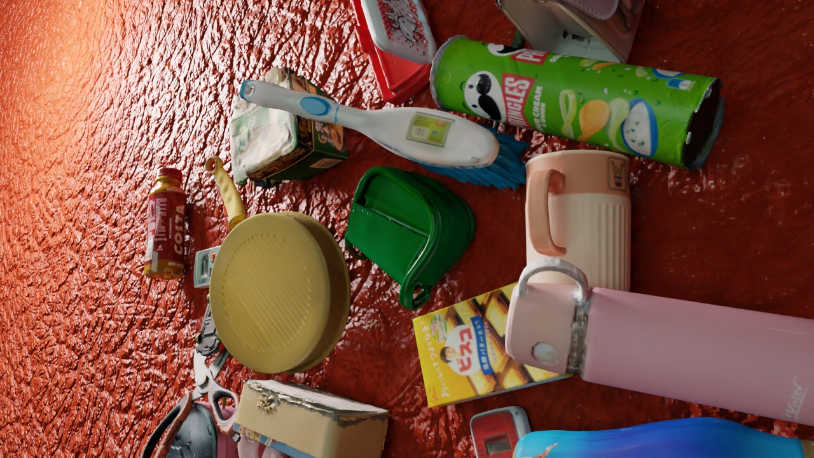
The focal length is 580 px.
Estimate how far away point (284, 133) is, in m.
0.656
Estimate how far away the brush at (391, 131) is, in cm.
58.2
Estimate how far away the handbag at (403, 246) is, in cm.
60.1
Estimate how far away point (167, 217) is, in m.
0.893
